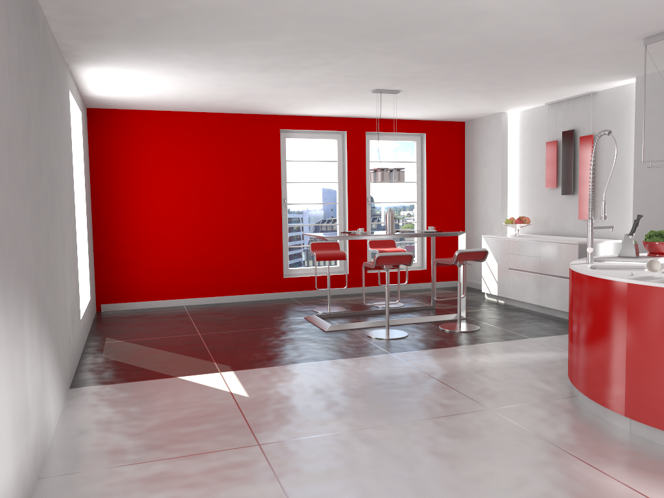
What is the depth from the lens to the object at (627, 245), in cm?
448.5
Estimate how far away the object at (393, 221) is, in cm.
660.0
